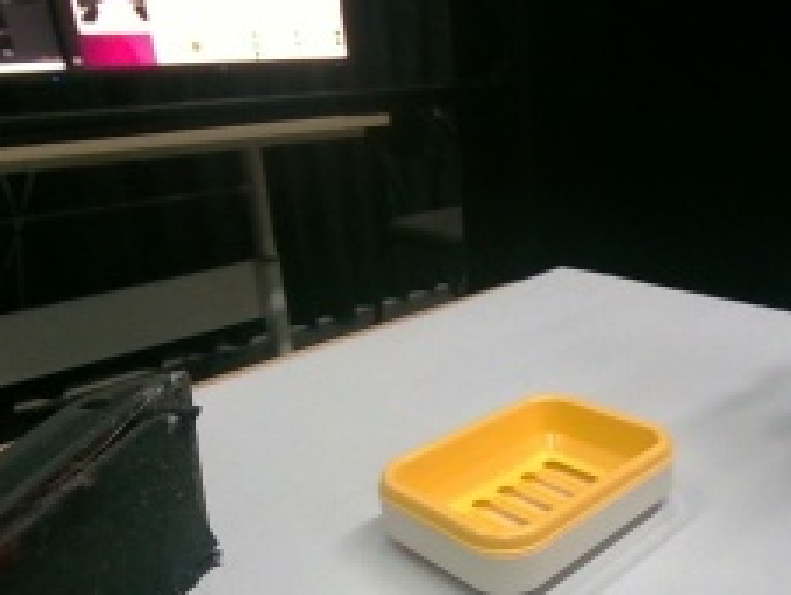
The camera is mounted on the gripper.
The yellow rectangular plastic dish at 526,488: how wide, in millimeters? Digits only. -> 137
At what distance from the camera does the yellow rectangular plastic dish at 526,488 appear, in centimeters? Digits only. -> 38.7
